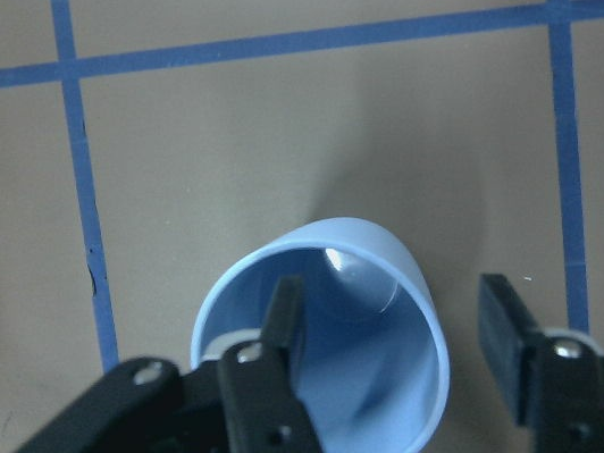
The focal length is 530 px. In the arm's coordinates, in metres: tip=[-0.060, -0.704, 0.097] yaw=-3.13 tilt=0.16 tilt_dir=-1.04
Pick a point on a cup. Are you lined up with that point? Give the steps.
Cup: at (355, 250)
Going straight down, the gripper lands at: (399, 250)
Error right in the picture ≈ -0.013 m
Error up in the picture ≈ 0.014 m
Picture right, in the arm's axes = (cos(yaw), sin(yaw)) = (cos(-3.13), sin(-3.13)) = (-1.000, -0.012)
Picture up, in the arm's axes = (-sin(yaw), cos(yaw)) = (0.012, -1.000)
Move = error right × picture right + error up × picture up = -0.013 × (-1.000, -0.012) + 0.014 × (0.012, -1.000) = (0.013, -0.014) m
New position = tip + move = (-0.060, -0.704) + (0.013, -0.014) = (-0.047, -0.718) m
Distance to move = √(0.013² + (-0.014)²) = 0.019 m
Lined up (within 0.02 m)? 0.019 < 0.02, so yes
